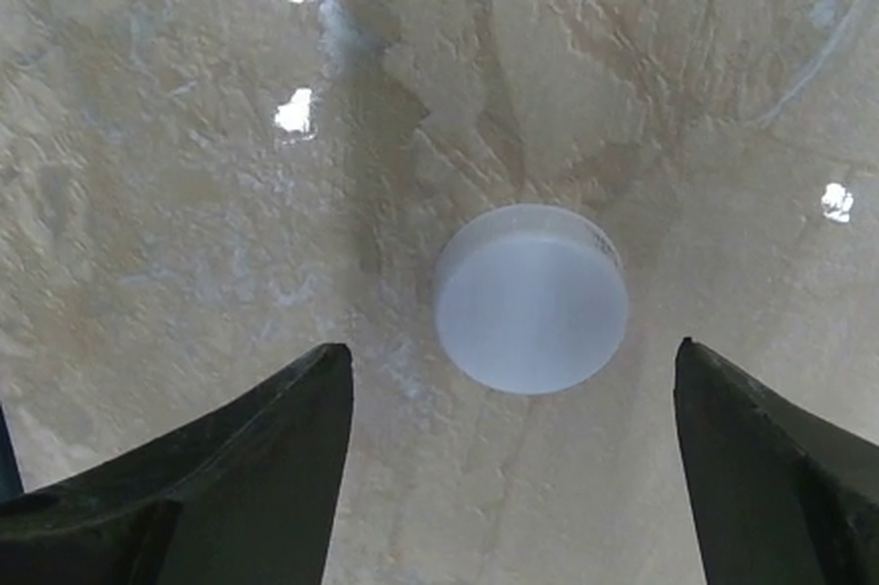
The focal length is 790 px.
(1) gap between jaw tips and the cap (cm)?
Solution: Roughly 1.4 centimetres.
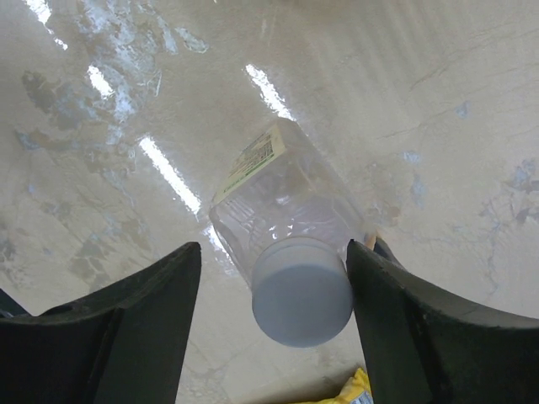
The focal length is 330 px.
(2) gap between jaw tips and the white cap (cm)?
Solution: Roughly 2.8 centimetres.
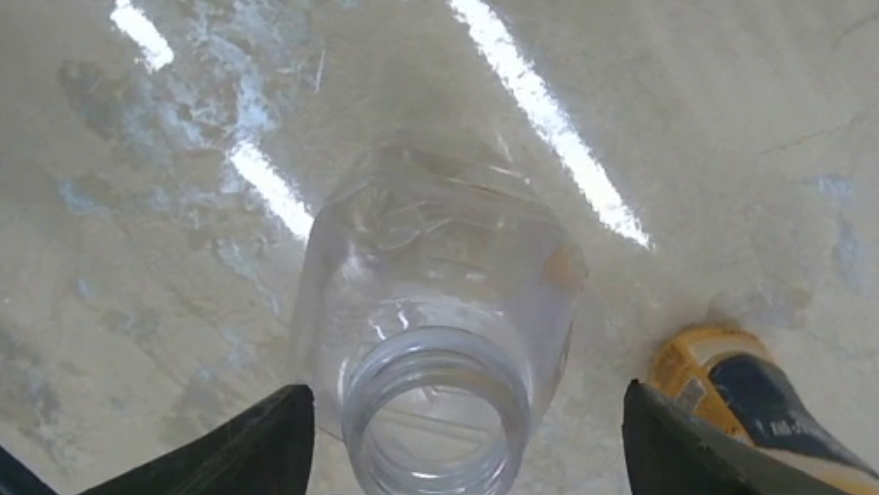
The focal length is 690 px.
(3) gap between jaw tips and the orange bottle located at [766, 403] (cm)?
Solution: Roughly 20.1 centimetres.
